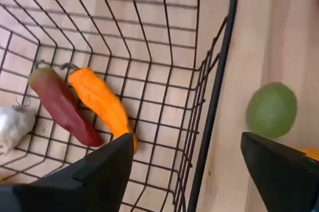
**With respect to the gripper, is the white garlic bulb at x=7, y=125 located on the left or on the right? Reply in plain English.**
The white garlic bulb at x=7, y=125 is positioned to the gripper's left.

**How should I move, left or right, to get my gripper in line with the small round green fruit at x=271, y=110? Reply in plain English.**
The side of the gripper that the small round green fruit at x=271, y=110 is on is the right.

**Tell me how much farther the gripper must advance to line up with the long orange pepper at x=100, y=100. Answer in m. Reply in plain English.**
For the fingertips to be even with the long orange pepper at x=100, y=100, the arm must advance 0.119 metres.

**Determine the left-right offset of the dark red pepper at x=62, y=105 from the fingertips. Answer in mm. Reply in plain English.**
In the left-right direction, the dark red pepper at x=62, y=105 is displaced from the claw by 136 millimetres to the left.

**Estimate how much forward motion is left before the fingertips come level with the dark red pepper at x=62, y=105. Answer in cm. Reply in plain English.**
The axial distance from the jaws to the dark red pepper at x=62, y=105 is 12.2 centimetres.

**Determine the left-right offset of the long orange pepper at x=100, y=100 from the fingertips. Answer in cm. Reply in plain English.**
The left/right displacement of the long orange pepper at x=100, y=100 relative to the tool tip is 9.0 centimetres to the left.

